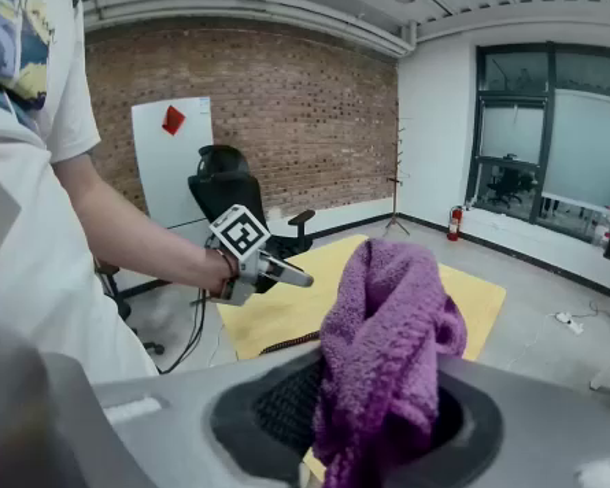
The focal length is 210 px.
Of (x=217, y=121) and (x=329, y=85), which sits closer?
(x=217, y=121)

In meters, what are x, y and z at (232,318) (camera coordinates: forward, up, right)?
(0.445, -0.158, -0.161)

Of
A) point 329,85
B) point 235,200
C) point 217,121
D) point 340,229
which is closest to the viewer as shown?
point 235,200

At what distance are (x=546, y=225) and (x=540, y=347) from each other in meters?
1.57

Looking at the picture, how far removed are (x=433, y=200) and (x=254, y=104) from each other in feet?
7.69

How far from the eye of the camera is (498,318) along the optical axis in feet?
3.22

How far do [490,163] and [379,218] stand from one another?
169.0cm

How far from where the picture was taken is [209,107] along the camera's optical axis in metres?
1.20

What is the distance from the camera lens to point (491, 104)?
59.50 inches

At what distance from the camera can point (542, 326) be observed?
77.6cm

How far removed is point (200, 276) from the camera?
0.33 metres

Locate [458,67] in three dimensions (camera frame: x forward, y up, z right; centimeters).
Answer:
(150.0, 203.9, 157.5)

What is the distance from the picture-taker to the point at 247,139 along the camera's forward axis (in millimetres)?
1870

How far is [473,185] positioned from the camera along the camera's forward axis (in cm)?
201.0

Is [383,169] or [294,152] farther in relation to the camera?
[383,169]

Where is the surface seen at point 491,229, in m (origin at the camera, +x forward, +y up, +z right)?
(1.716, 0.171, 2.031)

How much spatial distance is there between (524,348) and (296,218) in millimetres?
1610

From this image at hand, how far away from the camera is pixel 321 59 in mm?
1837

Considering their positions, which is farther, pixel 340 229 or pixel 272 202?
pixel 340 229

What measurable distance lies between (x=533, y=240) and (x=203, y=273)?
8.633ft

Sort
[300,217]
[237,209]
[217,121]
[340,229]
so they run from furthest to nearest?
[340,229]
[217,121]
[300,217]
[237,209]

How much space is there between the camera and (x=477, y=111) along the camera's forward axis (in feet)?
5.40

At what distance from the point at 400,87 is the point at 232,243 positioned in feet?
10.54
